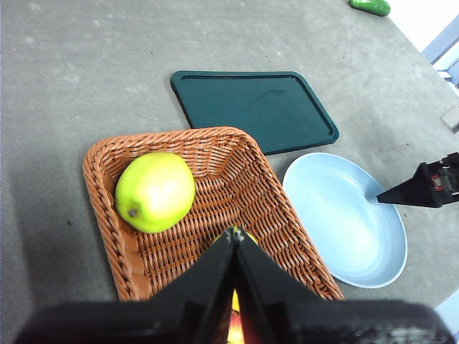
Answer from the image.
Question: From the jaws, how far left or right is the black tray located at 255,107 (millimeters)?
Answer: 34 mm right.

Question: What's the z-distance of the black tray located at 255,107 from the camera (millimeters)?
Answer: 529 mm.

